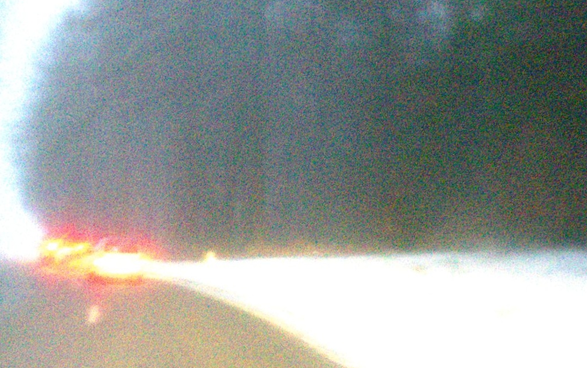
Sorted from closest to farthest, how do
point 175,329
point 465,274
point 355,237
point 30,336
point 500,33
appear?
point 30,336, point 175,329, point 465,274, point 500,33, point 355,237

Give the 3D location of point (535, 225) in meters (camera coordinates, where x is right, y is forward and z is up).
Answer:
(4.41, 17.11, -0.73)

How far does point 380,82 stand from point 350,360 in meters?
16.1

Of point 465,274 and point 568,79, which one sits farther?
point 568,79

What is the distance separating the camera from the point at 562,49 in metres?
18.2

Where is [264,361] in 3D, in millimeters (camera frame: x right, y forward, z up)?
(-335, 10738, -1984)

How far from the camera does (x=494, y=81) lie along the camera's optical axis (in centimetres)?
2012

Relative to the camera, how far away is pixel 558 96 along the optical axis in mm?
17387

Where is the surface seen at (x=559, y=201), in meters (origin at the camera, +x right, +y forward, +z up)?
(4.73, 16.76, -0.30)

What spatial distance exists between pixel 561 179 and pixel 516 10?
3.68 metres

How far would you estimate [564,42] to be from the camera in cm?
1782

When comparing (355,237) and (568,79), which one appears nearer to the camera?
(568,79)

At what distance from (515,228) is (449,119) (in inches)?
297

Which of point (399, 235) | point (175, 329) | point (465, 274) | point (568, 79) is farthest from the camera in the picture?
point (399, 235)

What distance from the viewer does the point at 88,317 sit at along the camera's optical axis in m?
16.6

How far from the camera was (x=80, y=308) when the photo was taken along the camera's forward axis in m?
18.1

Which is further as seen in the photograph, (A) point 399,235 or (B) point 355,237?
(B) point 355,237

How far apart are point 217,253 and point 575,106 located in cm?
1466

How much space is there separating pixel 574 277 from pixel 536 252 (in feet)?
9.66

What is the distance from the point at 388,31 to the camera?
965 inches

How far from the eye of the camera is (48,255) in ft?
145

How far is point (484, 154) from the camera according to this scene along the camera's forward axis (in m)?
19.9

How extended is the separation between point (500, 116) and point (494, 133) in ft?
1.65
